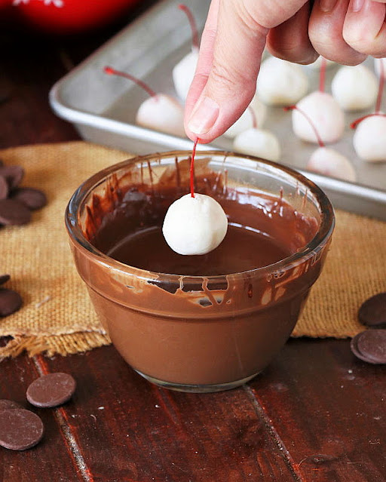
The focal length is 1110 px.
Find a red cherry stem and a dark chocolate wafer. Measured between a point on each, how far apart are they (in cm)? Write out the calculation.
Red cherry stem: pixel (193, 168), depth ≈ 42.6 cm
Dark chocolate wafer: pixel (51, 390), depth ≈ 42.1 cm
Offset in the image plane ≈ 10.0 cm
Depth offset = 42.6 − 42.1 = 0.5 cm
Total distance = √(offset in the image plane² + depth offset²) = √(10.0² + 0.5²) = 10.0 cm
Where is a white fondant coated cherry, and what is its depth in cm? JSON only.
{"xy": [156, 108], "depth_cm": 59.8}
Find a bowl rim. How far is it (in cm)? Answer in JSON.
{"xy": [173, 277], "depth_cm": 38.4}
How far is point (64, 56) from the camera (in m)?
0.736
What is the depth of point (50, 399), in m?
0.417
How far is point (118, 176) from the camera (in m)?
0.443
